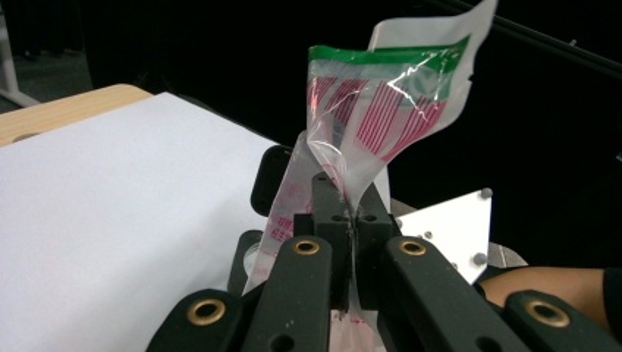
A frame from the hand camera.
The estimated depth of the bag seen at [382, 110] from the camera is 9.4 cm.
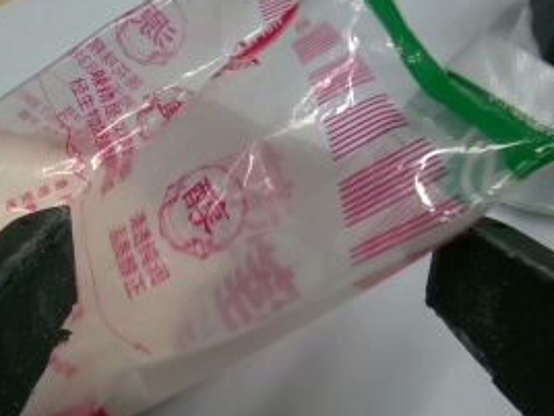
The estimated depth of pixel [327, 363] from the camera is 16.6 cm.
